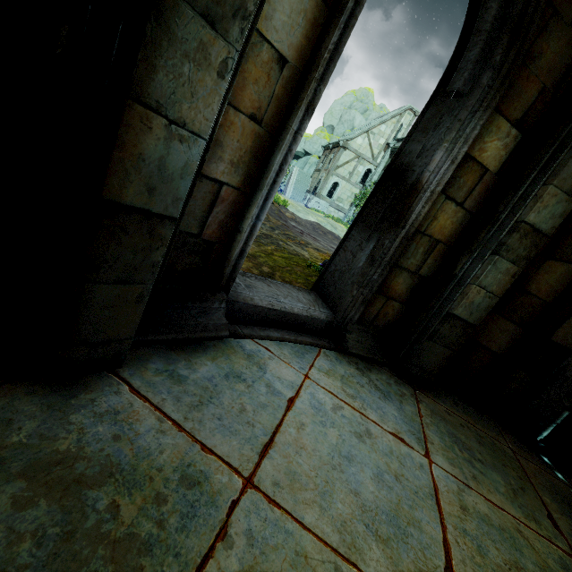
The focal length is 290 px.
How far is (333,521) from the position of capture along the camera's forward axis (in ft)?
4.63

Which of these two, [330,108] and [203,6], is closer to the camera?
[203,6]

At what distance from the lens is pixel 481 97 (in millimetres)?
2578

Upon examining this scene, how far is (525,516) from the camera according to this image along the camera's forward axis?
7.08 feet

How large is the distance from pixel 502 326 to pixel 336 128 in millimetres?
48220

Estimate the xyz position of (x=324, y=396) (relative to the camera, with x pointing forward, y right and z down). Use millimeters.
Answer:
(2293, 307, 889)

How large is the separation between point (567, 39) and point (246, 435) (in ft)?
13.5

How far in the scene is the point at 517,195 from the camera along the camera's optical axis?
2.80m

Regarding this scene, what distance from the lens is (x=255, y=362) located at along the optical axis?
7.41 feet

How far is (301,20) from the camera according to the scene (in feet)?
5.33

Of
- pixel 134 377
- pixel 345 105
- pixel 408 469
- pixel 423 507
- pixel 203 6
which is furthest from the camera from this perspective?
pixel 345 105

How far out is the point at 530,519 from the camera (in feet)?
7.07

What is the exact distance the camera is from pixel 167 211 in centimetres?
129

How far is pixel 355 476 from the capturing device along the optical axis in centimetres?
172

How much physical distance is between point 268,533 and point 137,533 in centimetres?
53

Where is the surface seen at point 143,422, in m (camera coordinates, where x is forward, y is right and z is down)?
(1.39, -0.69, 0.67)

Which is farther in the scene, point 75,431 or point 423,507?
point 423,507

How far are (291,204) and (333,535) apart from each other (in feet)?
54.3

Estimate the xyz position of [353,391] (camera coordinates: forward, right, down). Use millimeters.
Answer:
(2570, 601, 948)

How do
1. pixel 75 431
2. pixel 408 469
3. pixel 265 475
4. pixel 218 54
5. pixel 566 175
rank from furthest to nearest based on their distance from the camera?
pixel 566 175 → pixel 408 469 → pixel 265 475 → pixel 75 431 → pixel 218 54

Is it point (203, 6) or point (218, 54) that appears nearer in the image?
point (203, 6)

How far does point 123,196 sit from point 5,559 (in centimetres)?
120

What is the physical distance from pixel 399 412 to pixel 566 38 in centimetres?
360
